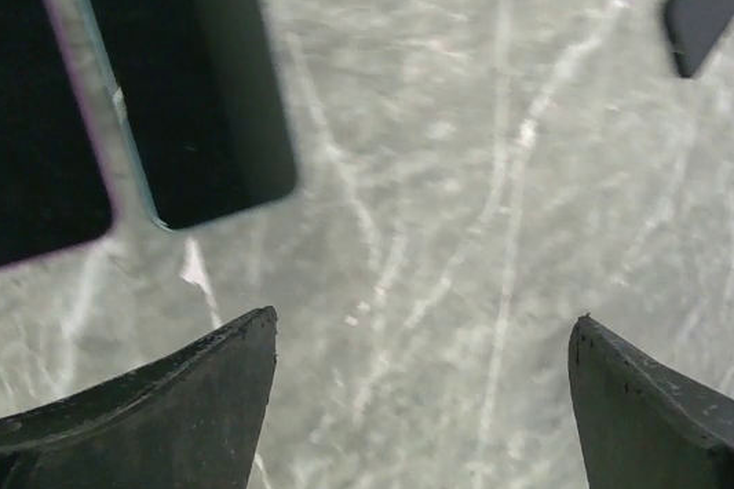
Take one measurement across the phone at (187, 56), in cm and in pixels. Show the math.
Physical size ≈ 6.7 cm
Opposite edges: (113, 78), (266, 33)
Apparent size = √((266 - 113)² + (78 - 33)²) = 159 px
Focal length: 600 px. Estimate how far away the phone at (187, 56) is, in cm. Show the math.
Depth = focal length · physical size / apparent size = 600 · 6.7 / 159 = 25.3 cm
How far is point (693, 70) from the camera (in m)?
0.52
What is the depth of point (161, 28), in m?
0.24
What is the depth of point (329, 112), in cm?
30.0
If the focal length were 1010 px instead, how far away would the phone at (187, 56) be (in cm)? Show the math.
Depth = focal length · physical size / apparent size = 1010 · 6.7 / 159 = 42.6 cm
